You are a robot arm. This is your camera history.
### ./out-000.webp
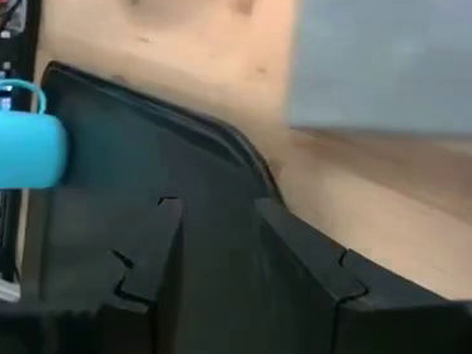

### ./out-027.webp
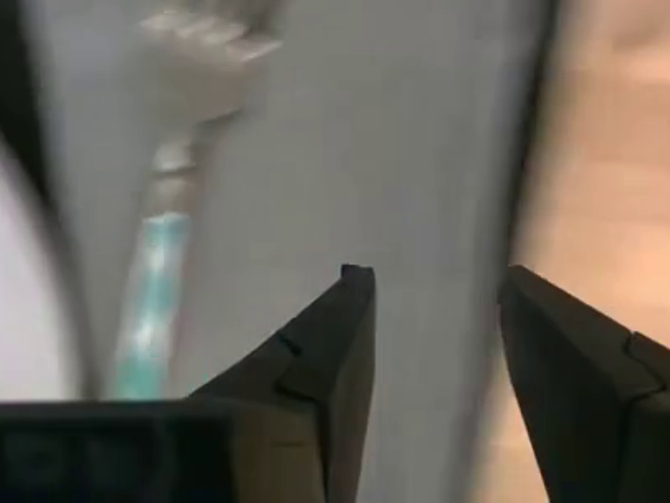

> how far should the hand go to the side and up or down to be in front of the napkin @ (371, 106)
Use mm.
Left 19 mm, up 29 mm.
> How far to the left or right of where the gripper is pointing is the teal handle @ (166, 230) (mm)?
Left 80 mm.
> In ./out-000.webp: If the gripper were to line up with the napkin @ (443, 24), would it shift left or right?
Right.
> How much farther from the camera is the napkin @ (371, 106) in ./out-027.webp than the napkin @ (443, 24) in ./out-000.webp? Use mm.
32 mm.
